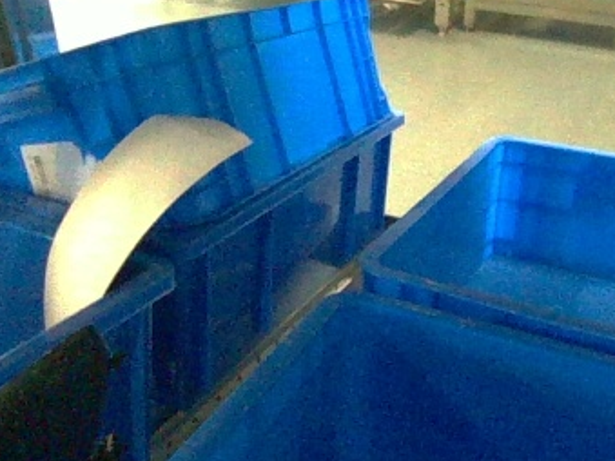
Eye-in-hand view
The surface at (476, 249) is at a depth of 33.3 in.
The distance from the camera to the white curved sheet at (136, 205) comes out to 19.8 in.
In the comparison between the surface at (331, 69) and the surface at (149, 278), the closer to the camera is the surface at (149, 278).
